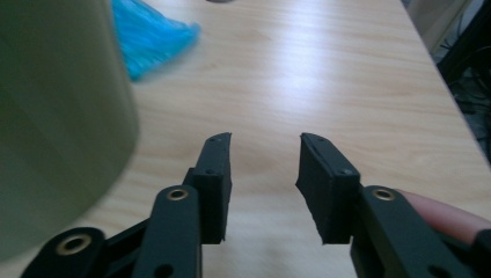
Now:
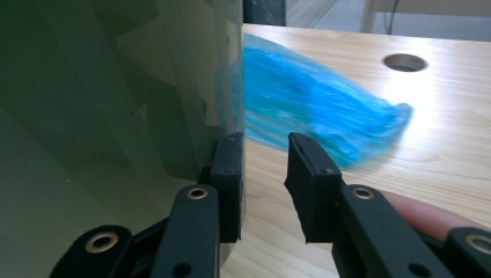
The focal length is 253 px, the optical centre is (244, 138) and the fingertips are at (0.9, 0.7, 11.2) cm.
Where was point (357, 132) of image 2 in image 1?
[143, 49]
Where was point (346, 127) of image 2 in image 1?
[132, 45]
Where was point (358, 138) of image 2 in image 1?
[144, 54]
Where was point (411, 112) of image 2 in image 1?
[199, 31]
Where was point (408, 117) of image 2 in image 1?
[194, 34]
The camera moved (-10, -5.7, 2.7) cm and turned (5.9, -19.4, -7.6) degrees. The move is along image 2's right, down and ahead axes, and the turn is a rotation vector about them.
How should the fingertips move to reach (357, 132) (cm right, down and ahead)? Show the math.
In image 1: (143, 49)
Lens distortion: small
Without the rotation = (143, 49) rotated by (-5.9, 19.4, 7.6) degrees = (245, 76)
Disparity in x = 245 - 357 = -112 px
Pixels from centre = 245 - 244 = 1 px
Depth = (focal length * move right - pixels from centre * move ahead) / disparity = (253 * (-10) - 1 * 2.7) / (-112) = (-2530 - 2.7) / (-112) = -2532.7 / (-112) = 22.6 cm
Right of the camera = (x - centre x) * depth / focal length = (357 - 244) * 22.6 / 253 = 10.1 cm
Down from the camera = (y - centre y) * depth / focal length = (132 - 138) * 22.6 / 253 = -0.5 cm
Offset = (right, down, depth) - fingertips = (10.1, -0.5, 22.6) - (0.9, 0.7, 11.2) = (9.2, -1.2, 11.4) cm
Would closing now pinch that exact spot? no
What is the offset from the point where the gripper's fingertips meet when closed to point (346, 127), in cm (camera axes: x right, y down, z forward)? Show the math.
In image 1: (132, 45)
Lens distortion: small
Without the rotation = (132, 45) rotated by (-5.9, 19.4, 7.6) degrees = (236, 72)
Disparity in x = 236 - 346 = -110 px
Pixels from centre = 236 - 244 = -8 px
Depth = (focal length * move right - pixels from centre * move ahead) / disparity = (253 * (-10) - (-8) * 2.7) / (-110) = (-2530 - (-21.6)) / (-110) = -2508.4 / (-110) = 22.8 cm
Right of the camera = (x - centre x) * depth / focal length = (346 - 244) * 22.8 / 253 = 9.2 cm
Down from the camera = (y - centre y) * depth / focal length = (127 - 138) * 22.8 / 253 = -1.0 cm
Offset = (right, down, depth) - fingertips = (9.2, -1.0, 22.8) - (0.9, 0.7, 11.2) = (8.3, -1.7, 11.6) cm
Would closing now pinch that exact spot? no
